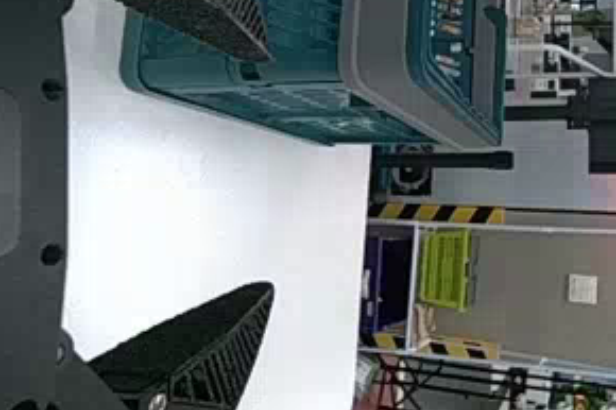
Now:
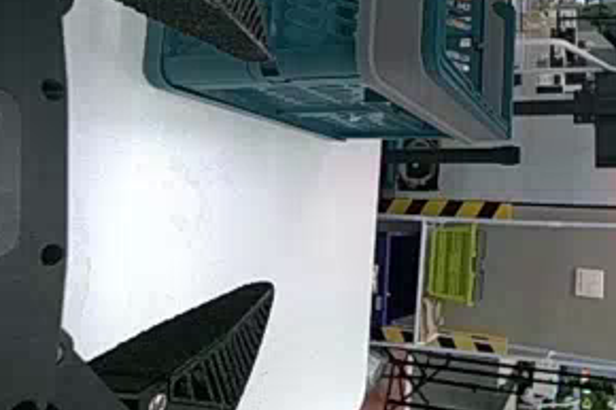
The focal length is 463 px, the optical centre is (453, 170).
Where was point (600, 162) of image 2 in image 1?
[593, 168]
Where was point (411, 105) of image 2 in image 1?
[396, 110]
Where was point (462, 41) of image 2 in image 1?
[452, 46]
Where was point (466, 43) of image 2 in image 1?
[457, 48]
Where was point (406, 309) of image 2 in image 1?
[398, 315]
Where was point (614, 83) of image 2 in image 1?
[608, 89]
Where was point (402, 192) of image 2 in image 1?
[395, 196]
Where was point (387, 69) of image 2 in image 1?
[371, 74]
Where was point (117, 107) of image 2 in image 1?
[92, 110]
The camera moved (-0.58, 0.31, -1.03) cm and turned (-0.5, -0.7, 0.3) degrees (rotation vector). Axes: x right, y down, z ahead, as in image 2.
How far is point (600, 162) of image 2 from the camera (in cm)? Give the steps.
In image 1: (593, 168)
Lens distortion: small
Without the rotation = (593, 168) rotated by (0.5, 0.7, -0.3) degrees = (599, 163)
Shift in x = 599 - 600 = -1 px, too small to triangulate
Depth: about 156.1 cm
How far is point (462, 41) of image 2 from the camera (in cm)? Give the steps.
In image 1: (452, 46)
Lens distortion: small
Without the rotation = (452, 46) rotated by (0.5, 0.7, -0.3) degrees = (457, 42)
Shift in x = 457 - 462 = -5 px, too small to triangulate
Depth: about 61.9 cm
